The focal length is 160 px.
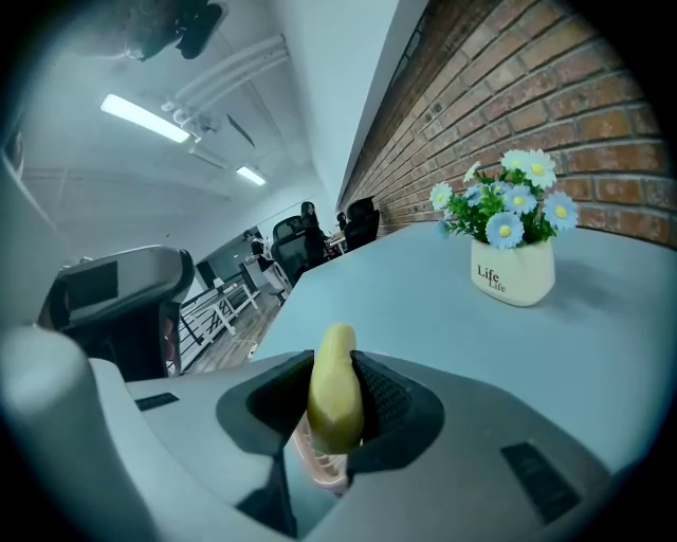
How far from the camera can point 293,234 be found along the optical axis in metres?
1.202

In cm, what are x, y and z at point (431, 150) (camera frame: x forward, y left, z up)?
(52.5, -40.2, 51.0)

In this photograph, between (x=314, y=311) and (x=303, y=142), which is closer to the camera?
(x=314, y=311)

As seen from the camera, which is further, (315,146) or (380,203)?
(315,146)

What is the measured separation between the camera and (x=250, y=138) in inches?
77.77

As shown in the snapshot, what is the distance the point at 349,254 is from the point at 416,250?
45.9cm

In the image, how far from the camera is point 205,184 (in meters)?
2.922

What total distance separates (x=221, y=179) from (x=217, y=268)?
2.833 metres

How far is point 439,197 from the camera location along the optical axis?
0.542 ft

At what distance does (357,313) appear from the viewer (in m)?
0.324

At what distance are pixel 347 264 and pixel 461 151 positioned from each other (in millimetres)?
643

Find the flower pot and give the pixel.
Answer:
(513, 240)

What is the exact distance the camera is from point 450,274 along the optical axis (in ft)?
0.953

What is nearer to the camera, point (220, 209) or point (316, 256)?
point (316, 256)

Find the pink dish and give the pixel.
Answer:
(314,468)

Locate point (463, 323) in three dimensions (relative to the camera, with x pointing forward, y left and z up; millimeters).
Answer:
(177, -173, -72)

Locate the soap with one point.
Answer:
(334, 394)

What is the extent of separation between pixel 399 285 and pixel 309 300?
0.957 feet

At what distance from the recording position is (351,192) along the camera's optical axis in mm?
2303

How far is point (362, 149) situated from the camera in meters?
1.168
